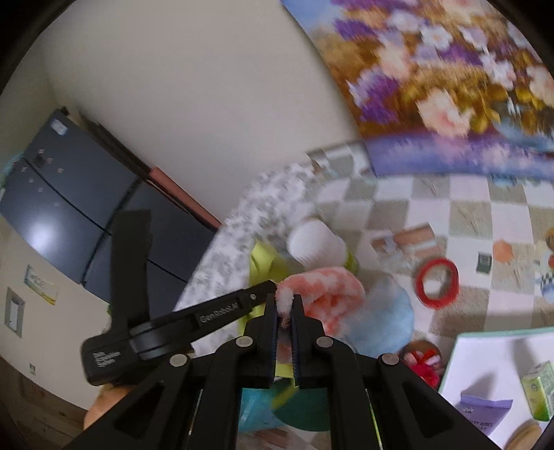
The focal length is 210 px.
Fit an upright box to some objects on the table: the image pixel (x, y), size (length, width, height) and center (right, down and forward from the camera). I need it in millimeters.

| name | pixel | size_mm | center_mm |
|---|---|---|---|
| red ring | [450, 296] | [56, 51, 15] | [178, 61, 179] |

